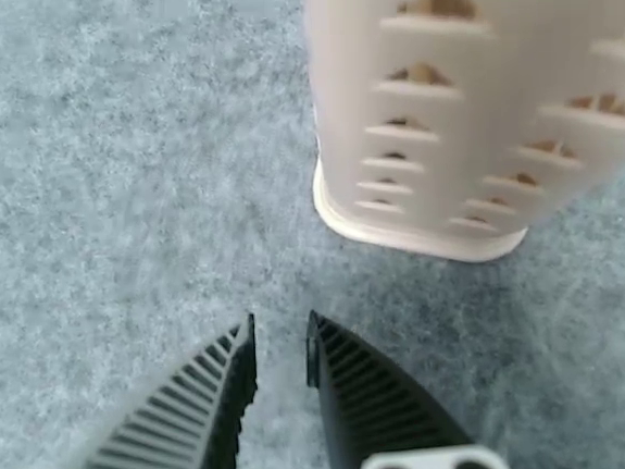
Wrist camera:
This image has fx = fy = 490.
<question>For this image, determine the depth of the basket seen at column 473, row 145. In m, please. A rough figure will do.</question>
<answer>That's 0.09 meters.</answer>
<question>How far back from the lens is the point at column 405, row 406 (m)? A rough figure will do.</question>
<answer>0.09 meters or so.</answer>
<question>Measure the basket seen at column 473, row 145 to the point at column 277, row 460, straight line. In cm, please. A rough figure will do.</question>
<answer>~10 centimeters</answer>
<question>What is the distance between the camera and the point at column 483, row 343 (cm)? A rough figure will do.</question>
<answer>15 centimeters from the camera.</answer>
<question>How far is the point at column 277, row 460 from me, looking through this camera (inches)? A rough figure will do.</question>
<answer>It's roughly 6 inches from the lens.</answer>
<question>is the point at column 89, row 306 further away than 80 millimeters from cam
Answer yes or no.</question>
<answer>Yes</answer>
